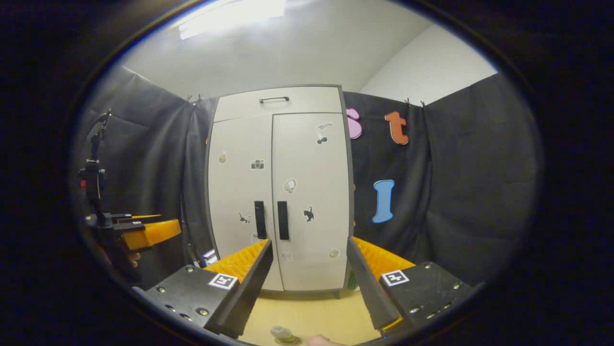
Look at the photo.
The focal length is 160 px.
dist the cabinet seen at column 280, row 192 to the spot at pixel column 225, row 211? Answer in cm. 21.8 centimetres.
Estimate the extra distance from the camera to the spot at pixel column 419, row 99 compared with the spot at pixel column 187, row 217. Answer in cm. 21.9 centimetres.
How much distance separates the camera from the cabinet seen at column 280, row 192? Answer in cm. 48.0 centimetres.
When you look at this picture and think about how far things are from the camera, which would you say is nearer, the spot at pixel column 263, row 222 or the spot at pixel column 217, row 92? The spot at pixel column 263, row 222.
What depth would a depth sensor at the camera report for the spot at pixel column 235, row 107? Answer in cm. 50.5 centimetres.
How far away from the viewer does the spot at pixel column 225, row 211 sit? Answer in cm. 47.3 centimetres.
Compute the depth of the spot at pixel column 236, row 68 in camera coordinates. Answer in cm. 146.3 centimetres.
